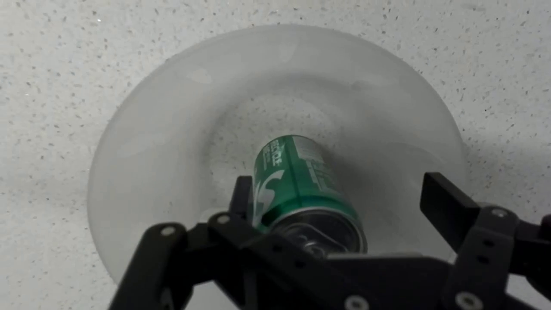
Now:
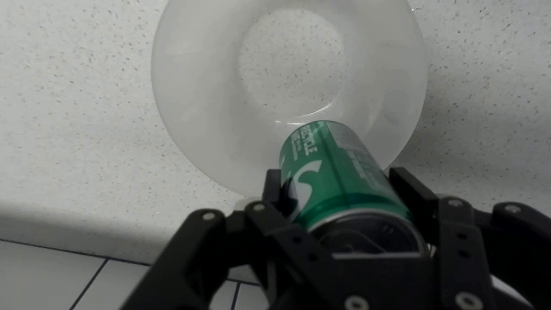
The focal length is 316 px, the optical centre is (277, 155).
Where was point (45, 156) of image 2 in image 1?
out of view
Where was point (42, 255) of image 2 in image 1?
out of view
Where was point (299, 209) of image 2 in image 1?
moved
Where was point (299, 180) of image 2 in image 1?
moved
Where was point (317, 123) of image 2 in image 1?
moved
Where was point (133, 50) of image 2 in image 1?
[59, 134]
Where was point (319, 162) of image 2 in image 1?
moved
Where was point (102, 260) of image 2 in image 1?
out of view
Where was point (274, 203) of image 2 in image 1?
on the gripper
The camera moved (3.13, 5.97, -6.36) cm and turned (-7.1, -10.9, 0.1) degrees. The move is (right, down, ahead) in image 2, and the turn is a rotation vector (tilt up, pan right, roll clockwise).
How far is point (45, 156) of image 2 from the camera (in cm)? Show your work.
Same point in image 1: out of view, so can't triangulate
Estimated depth ≈ 39.5 cm
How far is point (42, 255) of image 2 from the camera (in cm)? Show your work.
Same point in image 1: out of view, so can't triangulate
Estimated depth ≈ 47.2 cm
